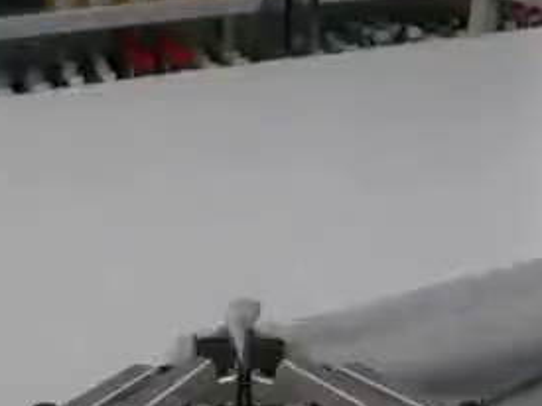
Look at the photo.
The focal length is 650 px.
What's the depth of the surface at <300, 229> in this frame? Round it. Say it as you would aloud.
Thirty-four centimetres
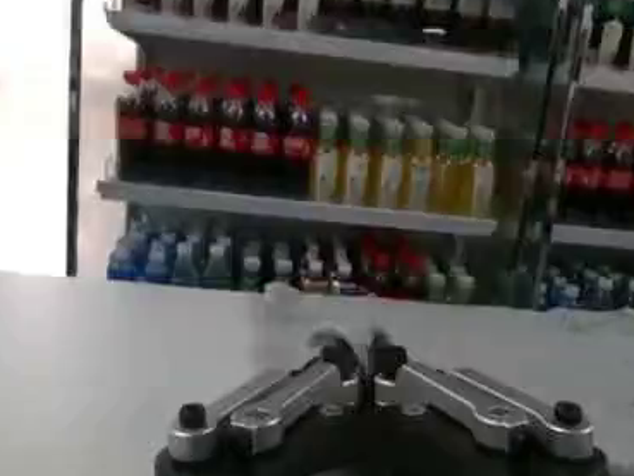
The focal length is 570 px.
What's the depth of the surface at <301, 48> in this frame? Round it. Say it as you would aloud.
One hundred twenty-one centimetres
